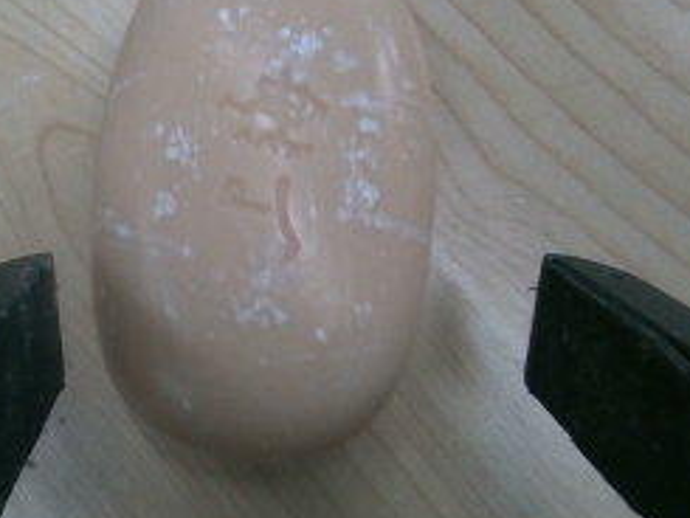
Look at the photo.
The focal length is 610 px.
Q1. Say which is nearer to the lens: point 598,235 or the soap at pixel 263,187.
A1. The soap at pixel 263,187.

Q2. how about point 221,308, is it farther than 5.1 centimeters from the camera
A2. Yes.

Q3. Please report the distance between the lens and point 49,226. (in centimetres)
A3. 11.4 centimeters.

